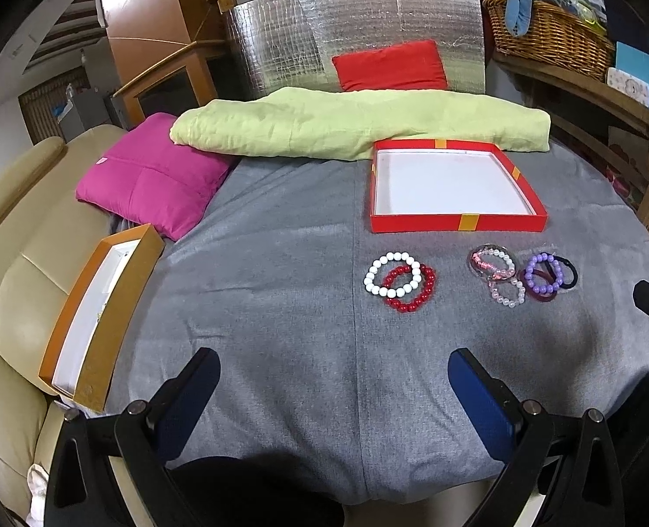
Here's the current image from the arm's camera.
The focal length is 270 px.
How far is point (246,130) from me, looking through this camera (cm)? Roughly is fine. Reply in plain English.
Point (246,130) is at a depth of 48 centimetres.
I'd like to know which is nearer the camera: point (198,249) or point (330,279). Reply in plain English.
Of point (198,249) and point (330,279), the lower depth value goes to point (330,279).
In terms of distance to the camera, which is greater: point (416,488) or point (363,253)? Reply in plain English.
Ranking point (416,488) and point (363,253) by depth, the farther comes out as point (363,253).
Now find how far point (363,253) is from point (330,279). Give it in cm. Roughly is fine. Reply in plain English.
From point (330,279) to point (363,253) it is 6 centimetres.
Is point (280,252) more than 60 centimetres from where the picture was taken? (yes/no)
No.
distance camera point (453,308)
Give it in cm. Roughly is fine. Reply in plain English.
In camera coordinates, point (453,308) has a depth of 26 centimetres.
